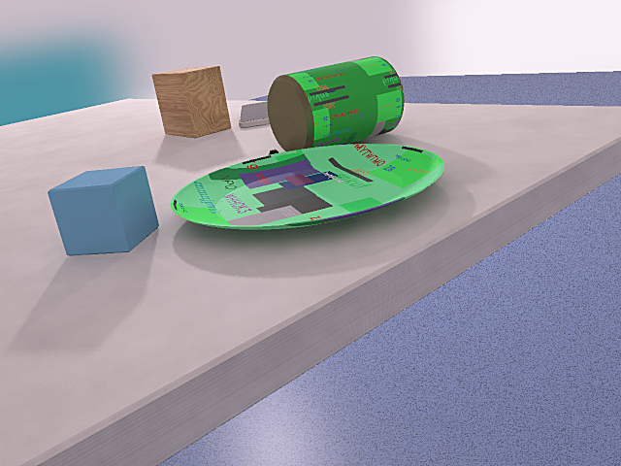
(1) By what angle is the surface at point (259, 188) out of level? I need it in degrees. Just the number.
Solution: 0
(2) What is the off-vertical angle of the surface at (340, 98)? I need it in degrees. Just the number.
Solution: 19
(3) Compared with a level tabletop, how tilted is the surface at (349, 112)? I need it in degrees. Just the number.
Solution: 88
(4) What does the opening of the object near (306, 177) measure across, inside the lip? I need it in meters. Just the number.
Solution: 0.186
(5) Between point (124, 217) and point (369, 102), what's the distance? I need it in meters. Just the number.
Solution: 0.258
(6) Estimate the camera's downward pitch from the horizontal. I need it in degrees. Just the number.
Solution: 20
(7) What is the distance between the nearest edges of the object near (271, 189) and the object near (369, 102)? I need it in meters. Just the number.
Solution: 0.009
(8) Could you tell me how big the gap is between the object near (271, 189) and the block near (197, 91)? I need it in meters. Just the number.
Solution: 0.242
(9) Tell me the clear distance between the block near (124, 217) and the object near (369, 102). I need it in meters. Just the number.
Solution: 0.161
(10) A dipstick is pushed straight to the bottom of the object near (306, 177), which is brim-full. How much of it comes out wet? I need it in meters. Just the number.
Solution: 0.011
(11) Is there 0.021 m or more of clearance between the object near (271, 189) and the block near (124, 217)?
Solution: Nope.
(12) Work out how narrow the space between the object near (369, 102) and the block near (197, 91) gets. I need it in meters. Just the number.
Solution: 0.181
